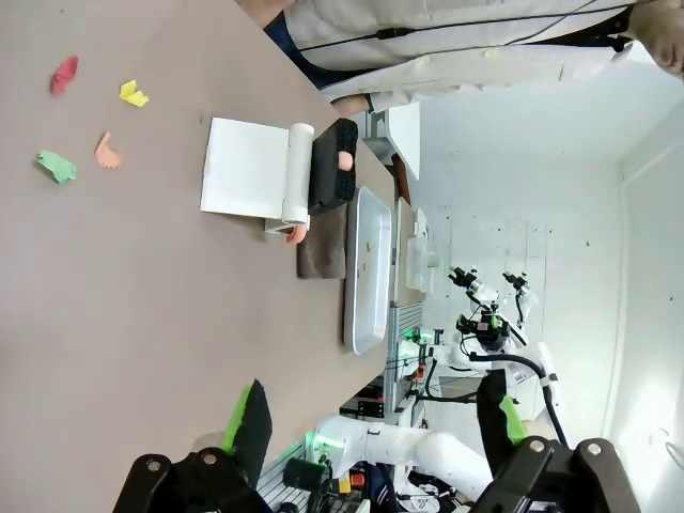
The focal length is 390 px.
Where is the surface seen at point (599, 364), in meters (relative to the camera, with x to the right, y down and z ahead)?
(2.446, 0.986, 3.053)

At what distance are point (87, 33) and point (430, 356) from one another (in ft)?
7.014

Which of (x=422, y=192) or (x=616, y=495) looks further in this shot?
(x=422, y=192)

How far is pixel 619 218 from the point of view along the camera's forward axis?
3.120 m

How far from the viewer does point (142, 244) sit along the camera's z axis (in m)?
0.302

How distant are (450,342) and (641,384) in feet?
5.702

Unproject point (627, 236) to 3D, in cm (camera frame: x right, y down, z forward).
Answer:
(271.6, -23.8, 299.5)

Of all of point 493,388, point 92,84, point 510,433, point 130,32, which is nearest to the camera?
point 510,433

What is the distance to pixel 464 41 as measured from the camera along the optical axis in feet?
1.817

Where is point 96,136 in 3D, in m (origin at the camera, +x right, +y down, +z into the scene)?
(-0.190, -0.097, 0.247)

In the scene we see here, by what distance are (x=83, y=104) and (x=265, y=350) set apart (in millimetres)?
372

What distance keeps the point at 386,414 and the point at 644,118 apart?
303.0 centimetres

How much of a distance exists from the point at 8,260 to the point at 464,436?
375.5cm

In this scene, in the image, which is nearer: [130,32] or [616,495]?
[616,495]

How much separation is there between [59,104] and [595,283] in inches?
156.29

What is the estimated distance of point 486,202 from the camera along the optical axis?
3633 mm

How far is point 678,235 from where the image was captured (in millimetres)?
2061

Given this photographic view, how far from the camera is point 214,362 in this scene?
400 mm

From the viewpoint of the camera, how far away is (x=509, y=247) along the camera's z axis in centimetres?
352.1

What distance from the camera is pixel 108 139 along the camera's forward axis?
0.258 metres

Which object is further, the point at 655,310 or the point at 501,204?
the point at 501,204

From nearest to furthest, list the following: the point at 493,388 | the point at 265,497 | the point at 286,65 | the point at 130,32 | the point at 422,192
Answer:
1. the point at 493,388
2. the point at 130,32
3. the point at 286,65
4. the point at 265,497
5. the point at 422,192

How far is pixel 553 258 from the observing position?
3.357 metres
